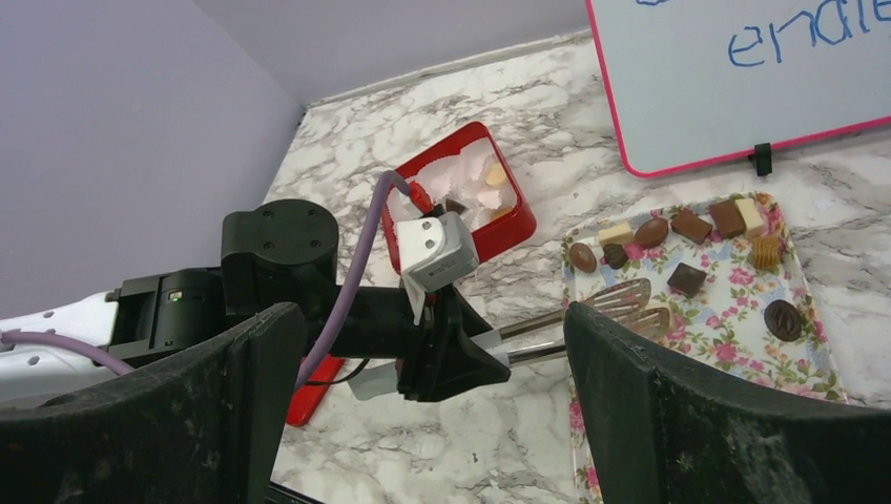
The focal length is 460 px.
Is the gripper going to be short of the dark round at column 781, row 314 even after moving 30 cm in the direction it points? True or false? False
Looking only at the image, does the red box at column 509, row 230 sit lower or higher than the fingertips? Higher
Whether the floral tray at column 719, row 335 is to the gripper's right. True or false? True
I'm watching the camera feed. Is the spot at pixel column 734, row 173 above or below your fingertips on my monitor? Above
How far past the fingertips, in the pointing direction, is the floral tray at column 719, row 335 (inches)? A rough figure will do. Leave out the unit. 5
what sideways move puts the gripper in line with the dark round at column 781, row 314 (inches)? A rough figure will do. 11 right
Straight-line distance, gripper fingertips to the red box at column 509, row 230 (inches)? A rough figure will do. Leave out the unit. 16
